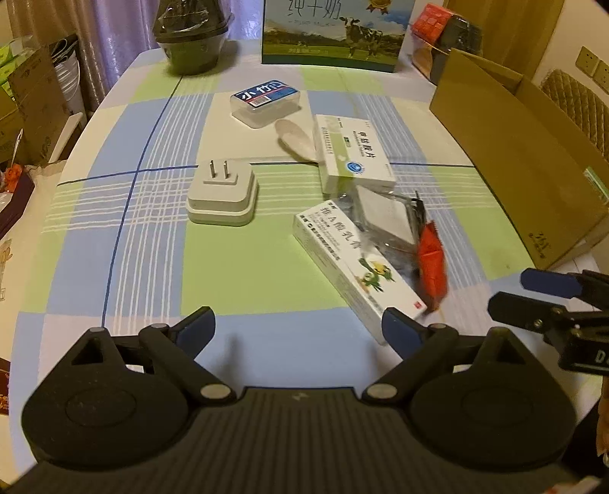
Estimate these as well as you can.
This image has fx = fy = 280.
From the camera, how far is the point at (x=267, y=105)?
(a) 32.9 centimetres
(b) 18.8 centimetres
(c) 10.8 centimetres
(a)
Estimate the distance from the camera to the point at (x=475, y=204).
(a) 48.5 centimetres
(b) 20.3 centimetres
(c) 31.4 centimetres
(c)
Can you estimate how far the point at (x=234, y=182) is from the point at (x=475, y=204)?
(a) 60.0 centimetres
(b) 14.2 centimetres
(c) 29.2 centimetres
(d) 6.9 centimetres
(c)
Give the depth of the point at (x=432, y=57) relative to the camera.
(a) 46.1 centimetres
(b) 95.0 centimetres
(a)
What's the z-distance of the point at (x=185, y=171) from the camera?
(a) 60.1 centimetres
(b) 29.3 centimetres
(b)
